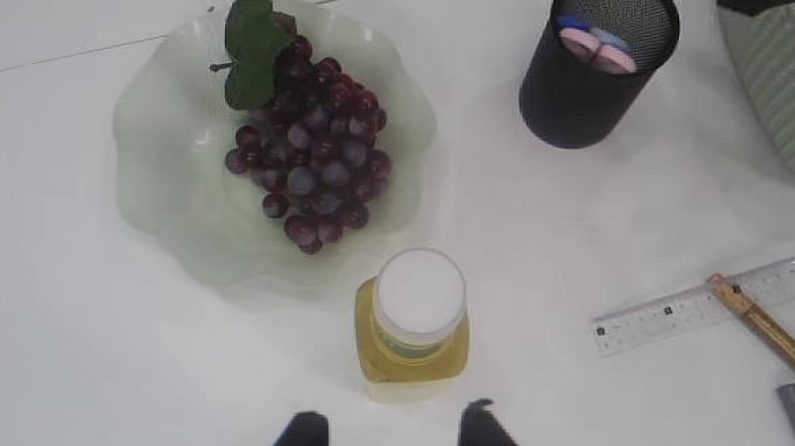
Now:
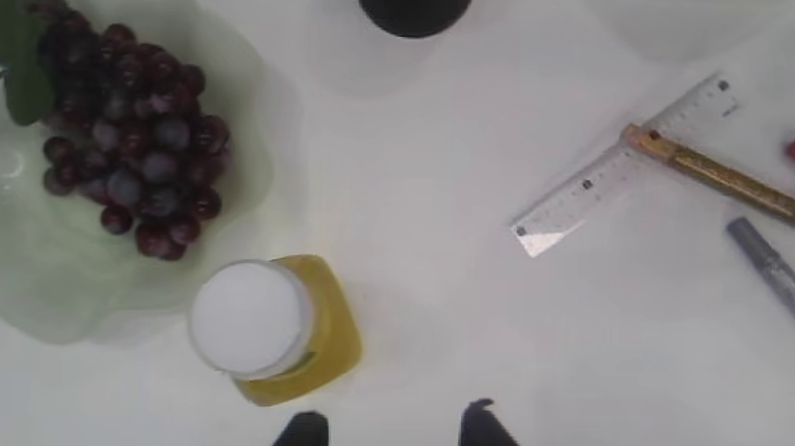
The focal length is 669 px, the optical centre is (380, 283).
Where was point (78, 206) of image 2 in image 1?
[245, 186]
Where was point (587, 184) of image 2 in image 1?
[667, 310]
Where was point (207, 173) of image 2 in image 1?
[367, 193]
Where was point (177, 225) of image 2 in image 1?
[326, 225]
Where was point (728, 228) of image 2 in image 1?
[778, 389]
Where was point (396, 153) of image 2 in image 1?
[513, 231]
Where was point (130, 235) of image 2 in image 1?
[280, 222]
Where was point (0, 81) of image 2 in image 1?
[227, 69]
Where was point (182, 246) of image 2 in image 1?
[321, 243]
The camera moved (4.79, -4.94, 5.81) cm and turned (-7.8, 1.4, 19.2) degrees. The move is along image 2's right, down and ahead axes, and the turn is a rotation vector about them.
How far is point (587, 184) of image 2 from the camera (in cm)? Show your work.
Same point in image 1: (667, 310)
Lens distortion: small
With the camera's turn undone = (667, 310) rotated by (7.8, -1.4, -19.2) degrees = (630, 127)
Shift in y = 127 - 184 = -57 px
Pixels from centre = 127 - 283 = -156 px
Depth = (focal length * move down - pixels from centre * move ahead) / shift = (669 * (-4.94) - (-156) * 5.81) / (-57) = (-3304.86 - (-906.36)) / (-57) = -2398.5 / (-57) = 42.1 cm
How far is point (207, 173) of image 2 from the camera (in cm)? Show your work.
Same point in image 1: (367, 193)
Lens distortion: small
With the camera's turn undone = (367, 193) rotated by (7.8, -1.4, -19.2) degrees = (305, 112)
Shift in x = 305 - 207 = 98 px
Pixels from centre = 305 - 380 = -75 px
Depth = (focal length * move right - pixels from centre * move ahead) / shift = (669 * 4.79 - (-75) * 5.81) / 98 = (3204.51 - (-435.75)) / 98 = 3640.26 / 98 = 37.1 cm
